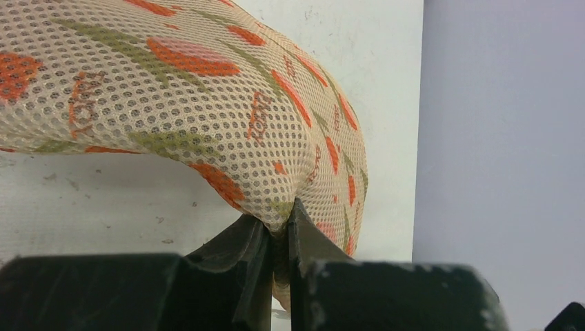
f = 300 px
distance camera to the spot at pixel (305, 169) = 123 mm
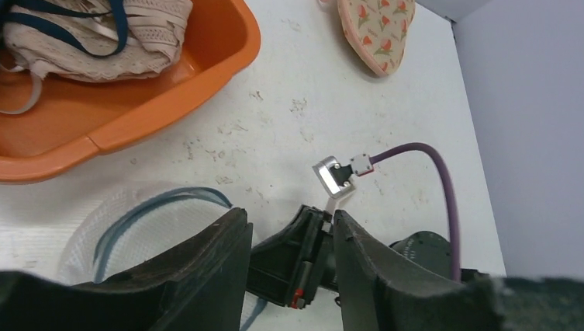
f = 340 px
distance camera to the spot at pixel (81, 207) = 322 mm
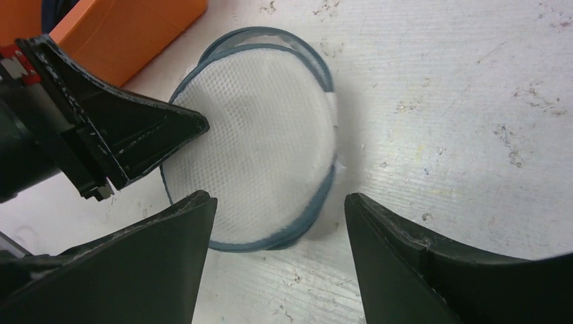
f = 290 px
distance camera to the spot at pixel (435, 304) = 64 mm
